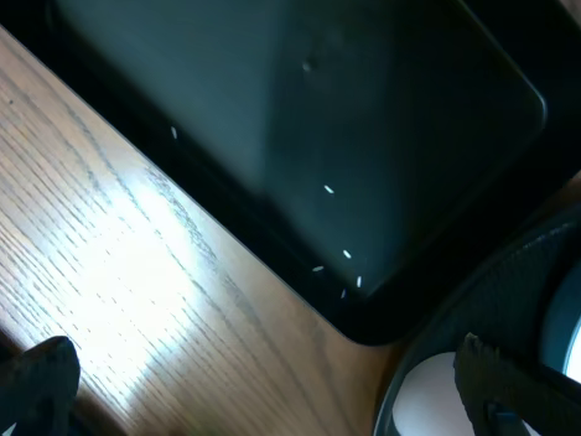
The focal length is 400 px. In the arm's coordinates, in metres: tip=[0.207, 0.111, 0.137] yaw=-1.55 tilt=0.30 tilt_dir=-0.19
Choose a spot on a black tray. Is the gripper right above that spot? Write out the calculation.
Black tray: pixel (371, 120)
Spot straight below the gripper: (252, 235)
Error right in the image ≈ 0.068 m
Error up in the image ≈ 0.064 m
Image right, in the arm's axes = (cos(yaw), sin(yaw)) = (cos(-1.55), sin(-1.55)) = (0.021, -1.000)
Image up, in the arm's axes = (-sin(yaw), cos(yaw)) = (1.000, 0.021)
Move = error right × image right + error up × image up = 0.068 × (0.021, -1.000) + 0.064 × (1.000, 0.021) = (0.065, -0.067) m
Goal = tip + move = (0.207, 0.111) + (0.065, -0.067) = (0.272, 0.044) m
Distance to move = √(0.065² + (-0.067)²) = 0.093 m
Lined up (within 0.02 m)? 0.093 ≥ 0.02, so no
